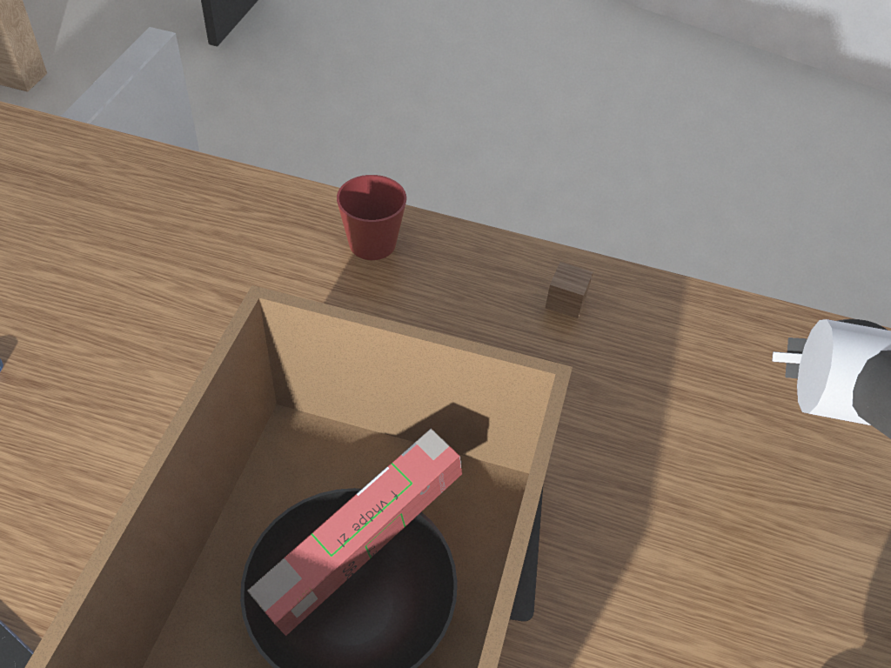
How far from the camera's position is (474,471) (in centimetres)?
89.7

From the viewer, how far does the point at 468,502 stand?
2.869ft

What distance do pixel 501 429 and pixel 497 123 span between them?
1822mm

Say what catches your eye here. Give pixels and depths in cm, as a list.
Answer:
- box [356,531]: 75.5 cm

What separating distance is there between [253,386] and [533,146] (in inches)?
70.01

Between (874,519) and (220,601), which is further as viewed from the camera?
(874,519)

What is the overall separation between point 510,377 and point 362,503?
6.65 inches

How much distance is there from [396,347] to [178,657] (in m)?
0.325

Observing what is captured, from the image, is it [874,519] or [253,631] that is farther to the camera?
[874,519]

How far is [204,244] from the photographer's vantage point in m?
1.085

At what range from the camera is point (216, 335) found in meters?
0.996

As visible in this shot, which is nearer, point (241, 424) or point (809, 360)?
point (809, 360)

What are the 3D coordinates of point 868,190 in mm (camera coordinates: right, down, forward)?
(1154, -390, 2433)

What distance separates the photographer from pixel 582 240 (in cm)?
225.2

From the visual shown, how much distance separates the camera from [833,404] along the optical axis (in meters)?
0.624

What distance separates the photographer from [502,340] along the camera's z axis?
1012 mm

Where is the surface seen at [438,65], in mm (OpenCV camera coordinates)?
(-22, -814, 2707)

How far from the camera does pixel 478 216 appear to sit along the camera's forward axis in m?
2.289
